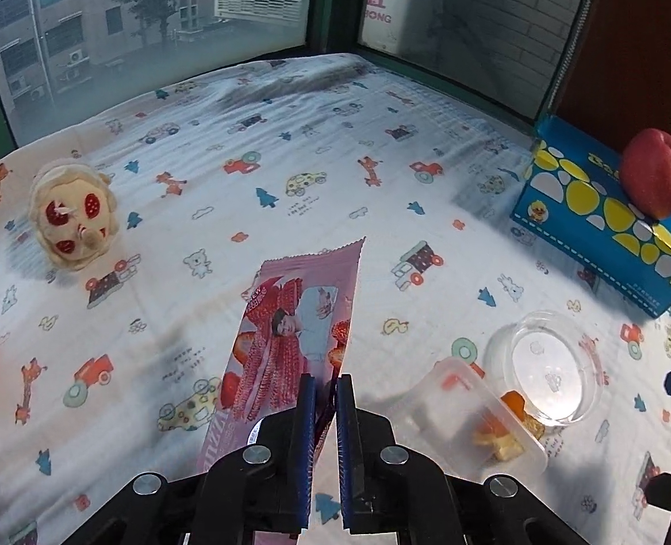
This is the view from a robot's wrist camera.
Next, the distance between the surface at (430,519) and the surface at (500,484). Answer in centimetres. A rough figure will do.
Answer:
approx 2cm
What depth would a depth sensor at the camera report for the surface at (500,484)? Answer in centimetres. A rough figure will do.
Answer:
I'd say 6cm.
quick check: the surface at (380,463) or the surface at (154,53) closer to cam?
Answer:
Going with the surface at (380,463).
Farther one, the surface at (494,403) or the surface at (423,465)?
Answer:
I think the surface at (494,403).
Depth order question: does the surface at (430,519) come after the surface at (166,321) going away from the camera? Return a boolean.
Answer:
False
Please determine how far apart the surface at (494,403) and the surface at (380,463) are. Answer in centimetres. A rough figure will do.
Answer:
About 17cm apart.
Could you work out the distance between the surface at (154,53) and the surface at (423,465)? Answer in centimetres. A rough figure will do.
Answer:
My estimate is 56cm.
